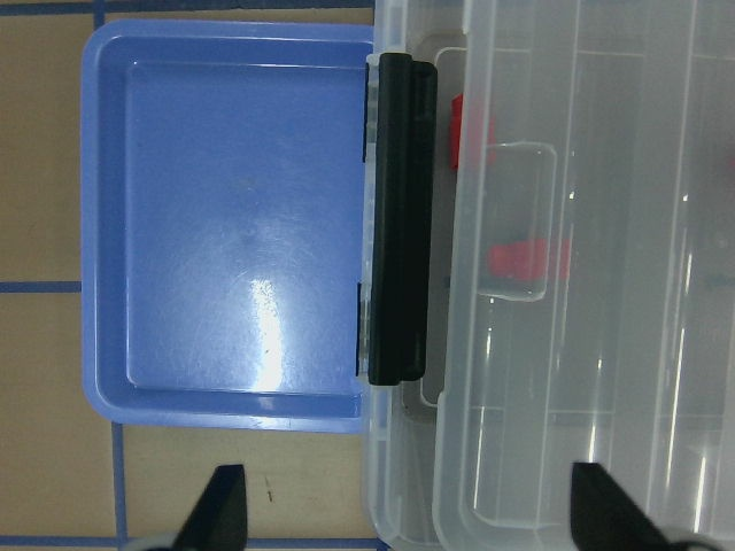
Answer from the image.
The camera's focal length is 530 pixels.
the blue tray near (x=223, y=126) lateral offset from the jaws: 14cm left
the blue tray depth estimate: 45cm
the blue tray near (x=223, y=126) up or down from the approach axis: up
